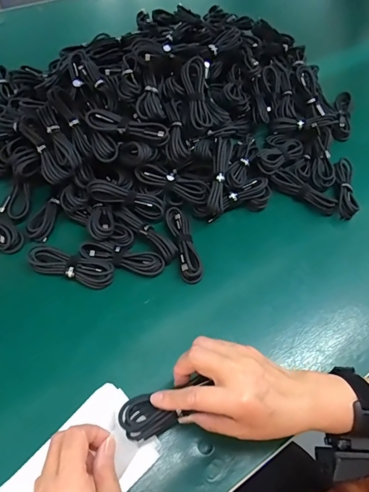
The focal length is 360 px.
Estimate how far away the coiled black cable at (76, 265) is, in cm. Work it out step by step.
Edges: (28, 258), (113, 278)
Real size ≈ 11.4 cm
Apparent size = √((113 - 28)² + (278 - 258)²) = 87 px
Distance from the camera = focal length × real size / apparent size = 360 × 11.4 / 87 = 47.2 cm
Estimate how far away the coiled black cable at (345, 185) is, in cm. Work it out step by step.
Edges: (340, 159), (350, 219)
Real size ≈ 9.6 cm
Apparent size = √((350 - 340)² + (219 - 159)²) = 61 px
Distance from the camera = focal length × real size / apparent size = 360 × 9.6 / 61 = 56.7 cm
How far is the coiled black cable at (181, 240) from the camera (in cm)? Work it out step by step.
Edges: (172, 206), (195, 284)
Real size ≈ 11.2 cm
Apparent size = √((195 - 172)² + (284 - 206)²) = 81 px
Distance from the camera = focal length × real size / apparent size = 360 × 11.2 / 81 = 49.8 cm
